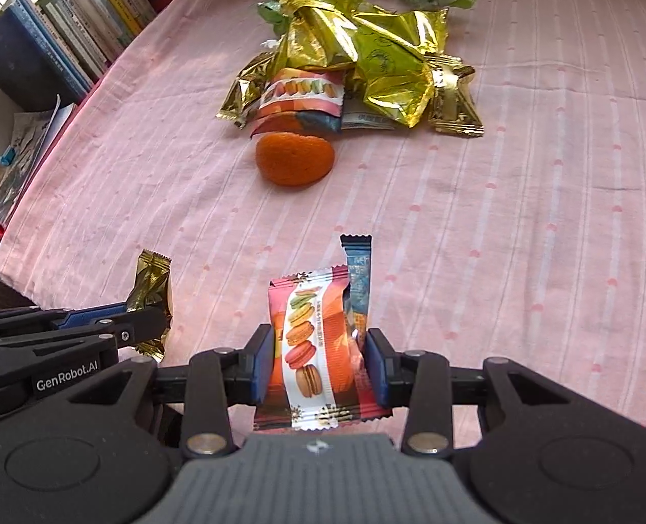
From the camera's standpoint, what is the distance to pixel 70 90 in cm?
45.5

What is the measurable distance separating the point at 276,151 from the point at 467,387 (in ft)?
0.695

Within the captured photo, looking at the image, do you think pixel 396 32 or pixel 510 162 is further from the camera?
pixel 396 32

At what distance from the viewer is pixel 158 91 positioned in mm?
433

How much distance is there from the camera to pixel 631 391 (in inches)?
5.58

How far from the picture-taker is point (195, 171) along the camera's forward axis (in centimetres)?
32.7

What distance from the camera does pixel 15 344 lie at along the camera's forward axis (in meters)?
0.124

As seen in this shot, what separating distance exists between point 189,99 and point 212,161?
129mm

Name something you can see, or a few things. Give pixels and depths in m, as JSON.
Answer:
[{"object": "macaron wrapper", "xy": [317, 351], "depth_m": 0.141}, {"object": "blue wrapper", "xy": [357, 275], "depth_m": 0.159}]

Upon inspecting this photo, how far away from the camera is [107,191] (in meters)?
0.376

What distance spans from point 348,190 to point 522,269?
0.127 meters

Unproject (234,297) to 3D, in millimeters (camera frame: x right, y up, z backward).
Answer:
(-60, -24, -255)

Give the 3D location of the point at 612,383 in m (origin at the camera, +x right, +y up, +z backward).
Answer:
(0.151, -0.066, -0.149)

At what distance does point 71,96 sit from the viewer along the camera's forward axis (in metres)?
0.466

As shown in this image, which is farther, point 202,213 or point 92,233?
point 92,233

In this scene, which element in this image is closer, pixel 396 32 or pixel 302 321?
pixel 302 321

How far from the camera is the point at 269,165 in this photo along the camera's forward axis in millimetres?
264

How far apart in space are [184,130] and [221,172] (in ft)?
0.345
